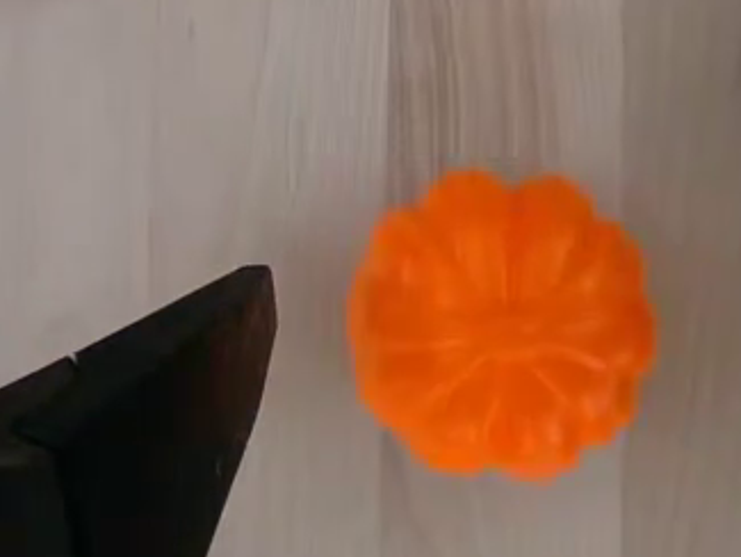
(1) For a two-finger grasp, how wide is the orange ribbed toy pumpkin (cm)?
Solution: 5 cm
